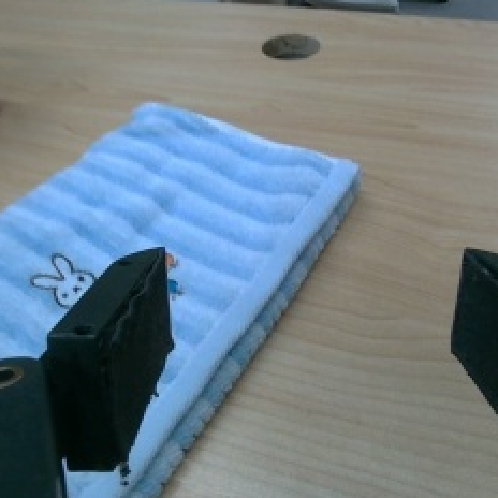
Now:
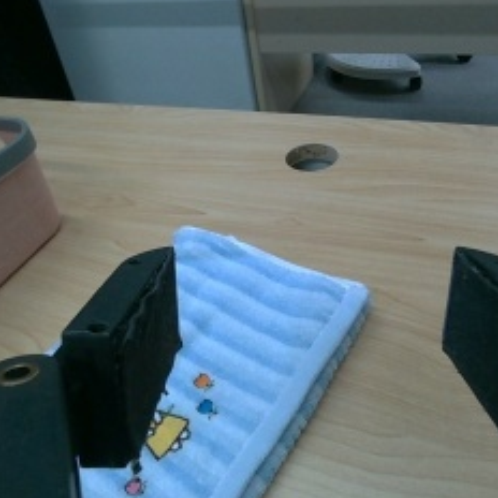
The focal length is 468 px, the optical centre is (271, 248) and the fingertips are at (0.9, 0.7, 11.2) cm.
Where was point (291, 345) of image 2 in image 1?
[269, 222]
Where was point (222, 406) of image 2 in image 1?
[188, 286]
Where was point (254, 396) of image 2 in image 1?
[226, 274]
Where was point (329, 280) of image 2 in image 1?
[314, 155]
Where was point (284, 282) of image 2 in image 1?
[261, 160]
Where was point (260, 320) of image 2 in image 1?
[234, 198]
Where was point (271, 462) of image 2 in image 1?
[247, 343]
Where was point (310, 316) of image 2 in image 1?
[292, 191]
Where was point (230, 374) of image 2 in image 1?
[198, 253]
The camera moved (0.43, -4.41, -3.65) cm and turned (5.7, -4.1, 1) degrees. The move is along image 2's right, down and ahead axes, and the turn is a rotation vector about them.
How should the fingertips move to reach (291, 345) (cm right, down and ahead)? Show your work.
Same point in image 1: (269, 222)
Lens distortion: small
Without the rotation = (269, 222) rotated by (-5.7, 4.1, -1) degrees = (303, 268)
Disparity in y = 268 - 345 = -77 px
Pixels from centre = 268 - 248 = 20 px
Depth = (focal length × move down - pixels from centre × move ahead) / disparity = (468 × (-4.41) - 20 × (-3.65)) / (-77) = (-2063.88 - (-73)) / (-77) = -1990.88 / (-77) = 25.9 cm
Right of the camera = (x - centre x) × depth / focal length = (291 - 271) × 25.9 / 468 = 1.1 cm
Down from the camera = (y - centre y) × depth / focal length = (345 - 248) × 25.9 / 468 = 5.4 cm
Offset = (right, down, depth) - fingertips = (1.1, 5.4, 25.9) - (0.9, 0.7, 11.2) = (0.2, 4.7, 14.7) cm
Would closing now pinch that exact spot? no
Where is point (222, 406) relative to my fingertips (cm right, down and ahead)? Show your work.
Same point in image 1: (188, 286)
Lens distortion: small
Without the rotation = (188, 286) rotated by (-5.7, 4.1, -1) degrees = (222, 334)
Disparity in y = 334 - 406 = -72 px
Pixels from centre = 334 - 248 = 86 px
Depth = (focal length × move down - pixels from centre × move ahead) / disparity = (468 × (-4.41) - 86 × (-3.65)) / (-72) = (-2063.88 - (-313.9)) / (-72) = -1749.98 / (-72) = 24.3 cm
Right of the camera = (x - centre x) × depth / focal length = (222 - 271) × 24.3 / 468 = -2.5 cm
Down from the camera = (y - centre y) × depth / focal length = (406 - 248) × 24.3 / 468 = 8.2 cm
Offset = (right, down, depth) - fingertips = (-2.5, 8.2, 24.3) - (0.9, 0.7, 11.2) = (-3.4, 7.5, 13.1) cm
Would closing now pinch that exact spot? no
